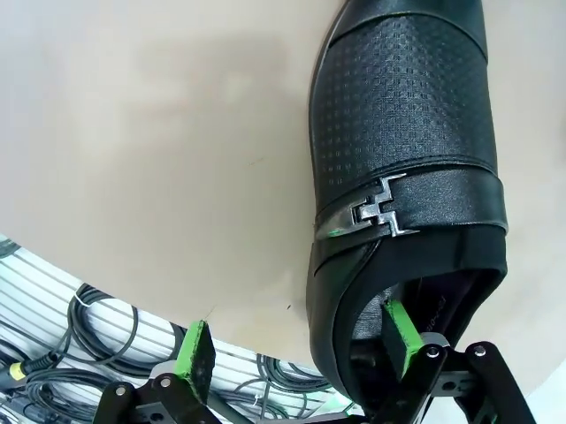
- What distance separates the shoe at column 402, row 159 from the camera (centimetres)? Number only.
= 12
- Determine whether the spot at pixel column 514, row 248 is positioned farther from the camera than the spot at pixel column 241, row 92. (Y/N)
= Y
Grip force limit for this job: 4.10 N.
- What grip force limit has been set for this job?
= The grip force limit is set to 4.10 N.
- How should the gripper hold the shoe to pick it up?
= Pinch the rim of its opening gently.
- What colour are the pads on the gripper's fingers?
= Bright green.
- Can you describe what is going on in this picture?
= A gripper with green pads on its fingers is at the open end of a black shoe, with one finger inside the opening. The shoe rests on a pale, smooth surface. Beyond the edge of that surface, coiled dark cables lie on a white slatted surface.
